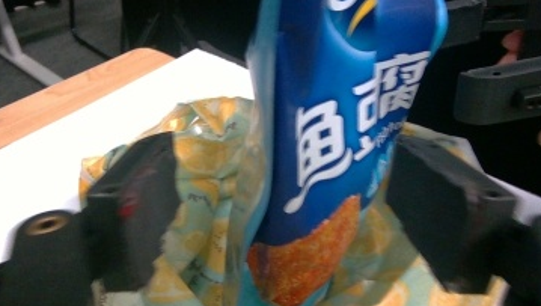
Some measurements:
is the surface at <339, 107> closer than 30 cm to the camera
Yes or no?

yes

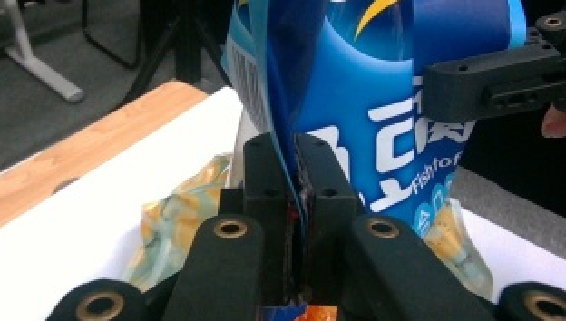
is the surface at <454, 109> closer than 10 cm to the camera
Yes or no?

no

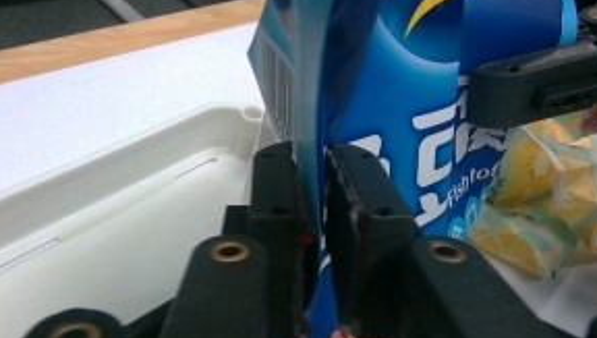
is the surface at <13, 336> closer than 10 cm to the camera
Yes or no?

no

